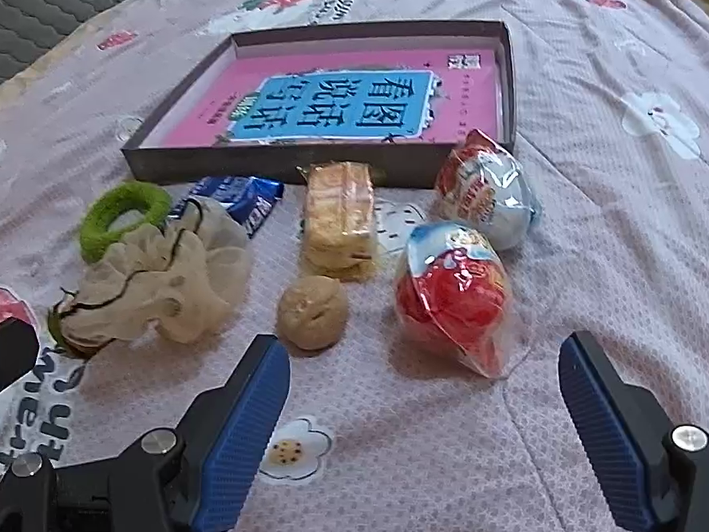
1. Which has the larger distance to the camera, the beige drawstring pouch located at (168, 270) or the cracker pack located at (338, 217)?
The farther one is the cracker pack.
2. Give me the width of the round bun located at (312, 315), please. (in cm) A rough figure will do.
About 3 centimeters, judging by the image.
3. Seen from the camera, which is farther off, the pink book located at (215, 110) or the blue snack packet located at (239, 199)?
The more distant is the pink book.
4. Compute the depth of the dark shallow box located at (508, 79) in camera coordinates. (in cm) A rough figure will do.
Its depth is about 38 centimeters.
